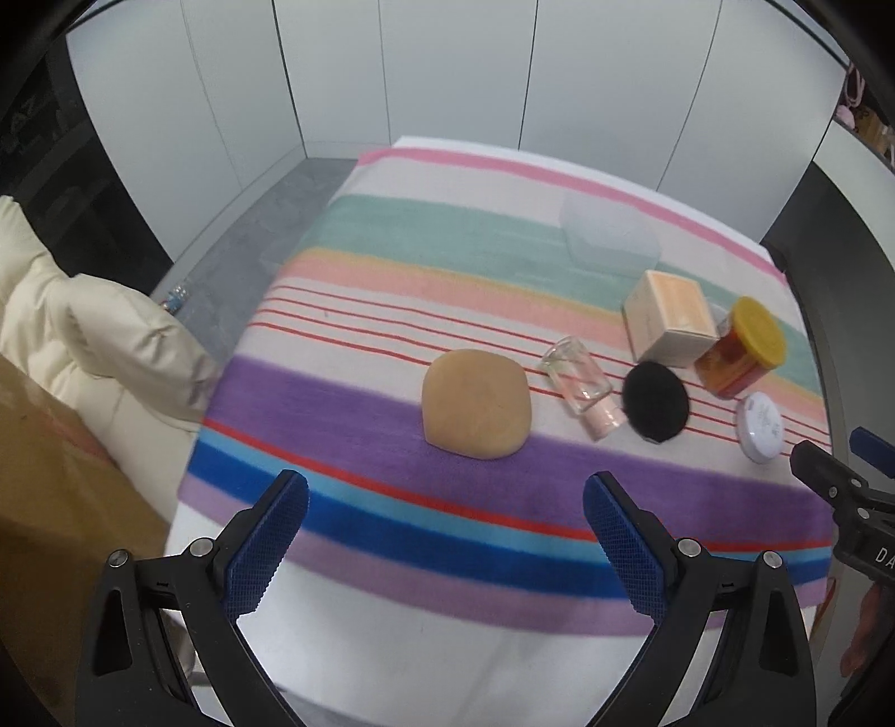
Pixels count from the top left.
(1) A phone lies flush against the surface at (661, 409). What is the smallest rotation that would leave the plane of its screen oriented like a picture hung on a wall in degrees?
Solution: ~84 degrees.
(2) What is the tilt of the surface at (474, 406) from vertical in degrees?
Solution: ~86 degrees.
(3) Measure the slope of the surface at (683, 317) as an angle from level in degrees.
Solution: ~2 degrees.
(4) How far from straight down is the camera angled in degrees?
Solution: ~29 degrees.
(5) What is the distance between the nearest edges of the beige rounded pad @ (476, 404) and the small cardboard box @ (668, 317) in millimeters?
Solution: ~84 millimeters.
